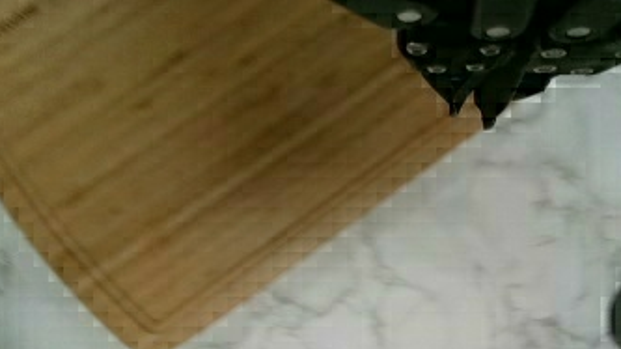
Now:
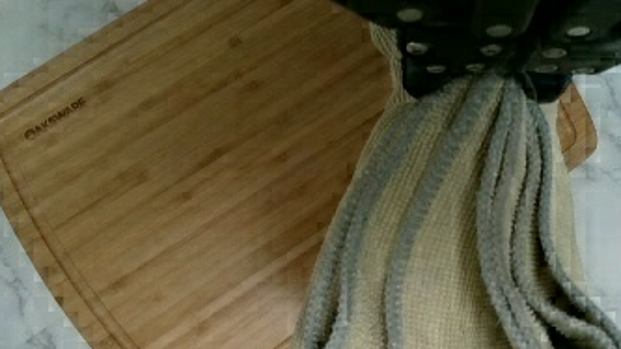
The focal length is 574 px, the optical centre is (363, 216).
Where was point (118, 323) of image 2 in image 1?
[74, 238]
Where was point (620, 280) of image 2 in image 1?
[617, 187]
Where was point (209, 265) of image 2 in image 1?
[170, 176]
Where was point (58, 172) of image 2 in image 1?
[10, 82]
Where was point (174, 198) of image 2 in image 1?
[131, 107]
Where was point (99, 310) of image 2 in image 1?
[55, 225]
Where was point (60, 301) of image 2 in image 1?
[15, 212]
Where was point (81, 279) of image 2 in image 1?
[36, 192]
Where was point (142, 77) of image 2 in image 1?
out of view
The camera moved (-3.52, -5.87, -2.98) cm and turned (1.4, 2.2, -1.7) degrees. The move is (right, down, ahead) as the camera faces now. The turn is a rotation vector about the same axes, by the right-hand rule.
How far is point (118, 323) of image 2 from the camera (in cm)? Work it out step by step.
Same point in image 1: (74, 238)
Lens distortion: small
Corrected for the turn = (74, 238) rotated by (-1.4, -2.2, 1.7) degrees = (45, 244)
Parallax in y = 244 − 323 = -79 px
Pixels from centre = 244 − 216 = 28 px
Depth = (focal length × move down − pixels from centre × move ahead) ÷ parallax = (574 × (-5.87) − 28 × (-2.98)) ÷ (-79) = (-3369.38 − (-83.44)) ÷ (-79) = -3285.94 ÷ (-79) = 41.6 cm
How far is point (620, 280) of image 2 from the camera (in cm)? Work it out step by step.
Same point in image 1: (617, 187)
Lens distortion: small
Corrected for the turn = (617, 187) rotated by (-1.4, -2.2, 1.7) degrees = (591, 208)
Parallax in y = 208 − 280 = -72 px
Pixels from centre = 208 − 216 = -8 px
Depth = (focal length × move down − pixels from centre × move ahead) ÷ parallax = (574 × (-5.87) − (-8) × (-2.98)) ÷ (-72) = (-3369.38 − 23.84) ÷ (-72) = -3393.22 ÷ (-72) = 47.1 cm
